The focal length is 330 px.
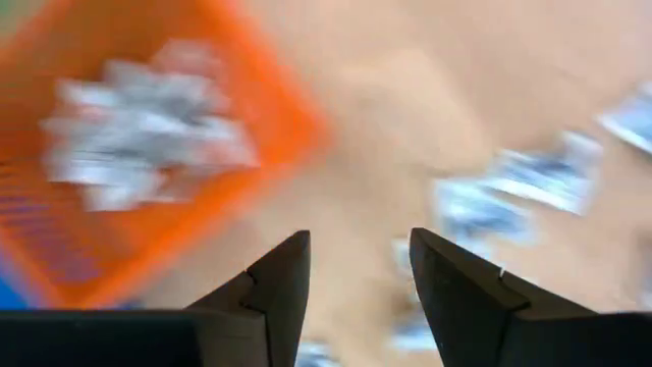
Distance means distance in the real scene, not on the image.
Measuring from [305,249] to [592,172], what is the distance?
184 mm

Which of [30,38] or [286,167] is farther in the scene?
[286,167]

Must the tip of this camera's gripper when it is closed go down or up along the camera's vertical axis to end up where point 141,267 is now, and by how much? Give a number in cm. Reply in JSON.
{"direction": "down", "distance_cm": 2.8}

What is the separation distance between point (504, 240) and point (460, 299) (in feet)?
0.460

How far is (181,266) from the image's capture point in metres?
0.205

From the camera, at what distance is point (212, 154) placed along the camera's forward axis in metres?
0.182

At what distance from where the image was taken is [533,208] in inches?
7.45

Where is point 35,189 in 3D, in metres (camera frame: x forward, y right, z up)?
(0.170, -0.153, -0.002)

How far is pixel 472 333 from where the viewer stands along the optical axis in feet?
0.227

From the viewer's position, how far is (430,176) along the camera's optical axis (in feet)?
0.621

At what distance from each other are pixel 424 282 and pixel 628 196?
172 millimetres

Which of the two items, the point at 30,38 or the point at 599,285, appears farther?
the point at 599,285

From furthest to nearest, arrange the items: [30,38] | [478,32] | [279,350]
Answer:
[478,32] → [30,38] → [279,350]

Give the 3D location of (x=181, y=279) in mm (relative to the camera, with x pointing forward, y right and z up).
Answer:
(206, -92, -60)

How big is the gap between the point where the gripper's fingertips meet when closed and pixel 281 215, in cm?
9.6

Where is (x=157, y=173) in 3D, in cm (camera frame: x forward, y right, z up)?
(18.6, -9.7, 0.6)

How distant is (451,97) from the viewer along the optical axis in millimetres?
182

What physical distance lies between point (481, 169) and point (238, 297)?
0.166m

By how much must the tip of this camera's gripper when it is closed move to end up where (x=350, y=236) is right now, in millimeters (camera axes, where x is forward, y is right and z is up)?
(87, 3, -12)

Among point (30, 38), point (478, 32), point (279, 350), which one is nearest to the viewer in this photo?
point (279, 350)

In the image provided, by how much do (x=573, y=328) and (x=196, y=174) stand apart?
0.605 ft

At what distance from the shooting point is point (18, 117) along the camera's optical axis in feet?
0.531

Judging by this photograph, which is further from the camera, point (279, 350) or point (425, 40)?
point (425, 40)

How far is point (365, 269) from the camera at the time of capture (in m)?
0.199

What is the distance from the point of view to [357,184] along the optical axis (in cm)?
19.2

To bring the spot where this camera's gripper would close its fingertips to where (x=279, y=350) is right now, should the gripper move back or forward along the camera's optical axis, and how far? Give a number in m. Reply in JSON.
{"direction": "back", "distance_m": 0.043}
